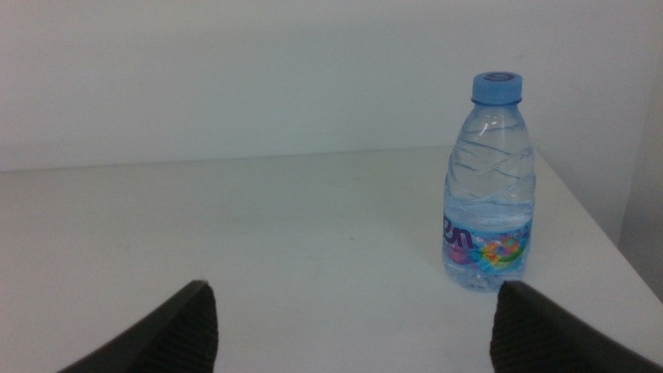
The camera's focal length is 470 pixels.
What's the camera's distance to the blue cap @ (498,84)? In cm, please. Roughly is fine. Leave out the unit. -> 31
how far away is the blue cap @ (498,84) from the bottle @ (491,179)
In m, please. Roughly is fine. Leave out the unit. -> 0.07
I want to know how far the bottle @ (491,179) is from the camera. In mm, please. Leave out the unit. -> 334
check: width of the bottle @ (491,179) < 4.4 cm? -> No.
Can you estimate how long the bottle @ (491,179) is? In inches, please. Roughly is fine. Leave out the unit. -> 7
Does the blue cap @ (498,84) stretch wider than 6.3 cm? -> No.
